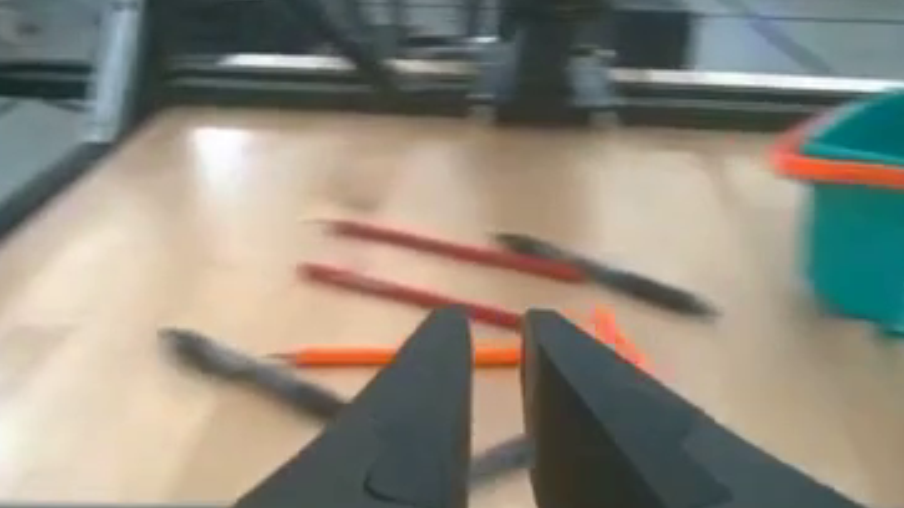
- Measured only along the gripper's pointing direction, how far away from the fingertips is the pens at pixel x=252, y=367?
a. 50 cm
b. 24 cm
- b. 24 cm
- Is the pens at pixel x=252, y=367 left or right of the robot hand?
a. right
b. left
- b. left
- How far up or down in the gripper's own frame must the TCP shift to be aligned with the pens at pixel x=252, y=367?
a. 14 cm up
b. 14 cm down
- b. 14 cm down
